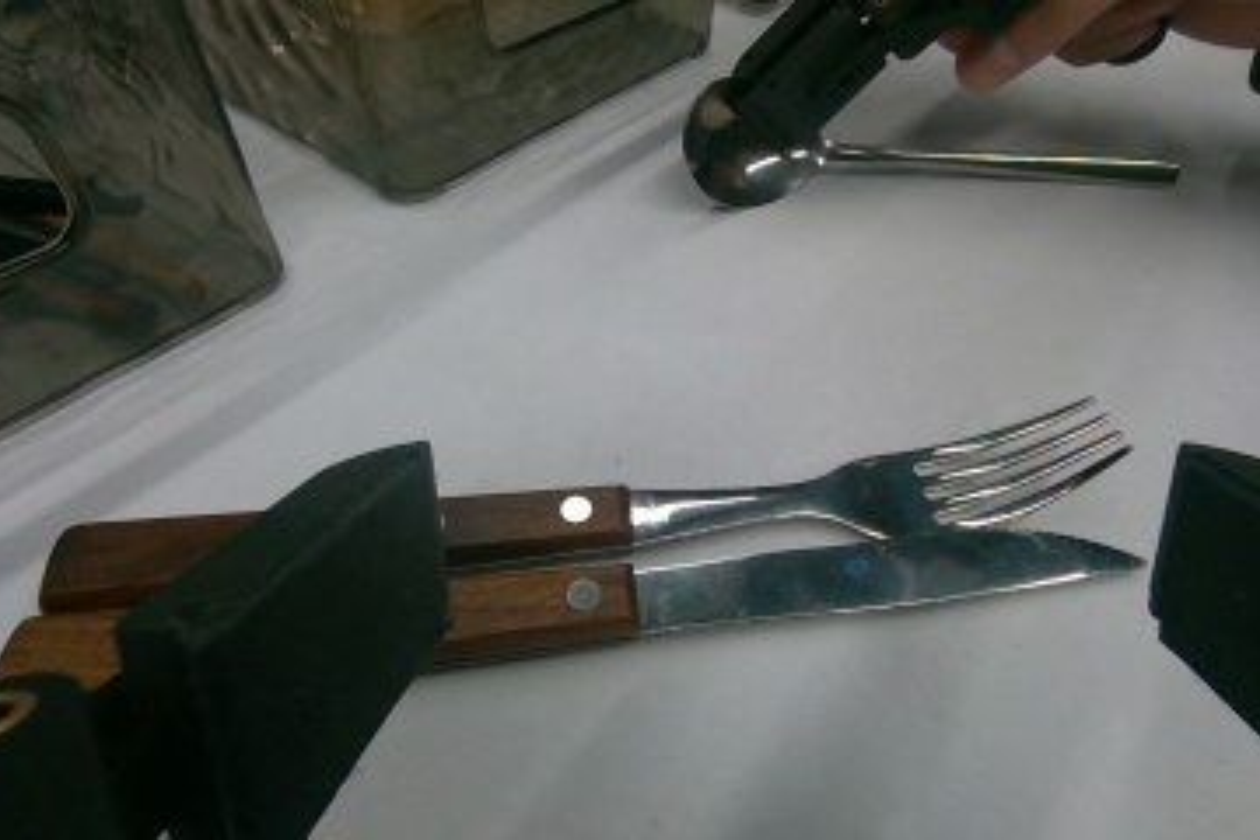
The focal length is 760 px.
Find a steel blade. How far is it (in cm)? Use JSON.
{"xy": [960, 565], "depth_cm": 15.4}
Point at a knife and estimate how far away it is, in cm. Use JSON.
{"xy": [533, 610], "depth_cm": 13.1}
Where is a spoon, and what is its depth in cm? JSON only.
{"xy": [750, 173], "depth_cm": 22.6}
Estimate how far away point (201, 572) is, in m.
0.063
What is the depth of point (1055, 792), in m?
0.132
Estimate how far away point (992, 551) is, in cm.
15.7
